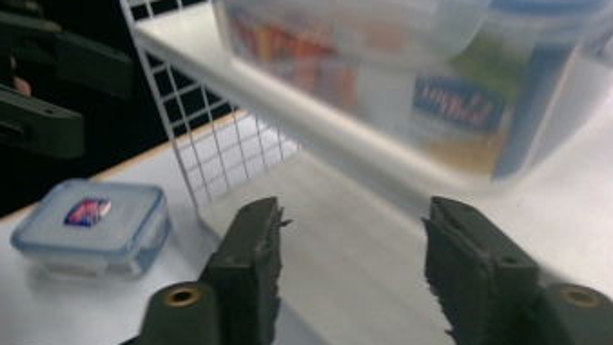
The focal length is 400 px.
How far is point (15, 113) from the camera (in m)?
0.175
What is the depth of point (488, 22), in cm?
10.1
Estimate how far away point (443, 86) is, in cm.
12.2
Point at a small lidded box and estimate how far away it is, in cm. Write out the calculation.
Location: (93, 227)
Edges: (24, 221), (166, 233)
Apparent size = sqrt((166 - 24)^2 + (233 - 221)^2) = 143 px
Actual size ≈ 12.8 cm
Depth = focal length * actual size / apparent size = 400 * 12.8 / 143 = 35.8 cm
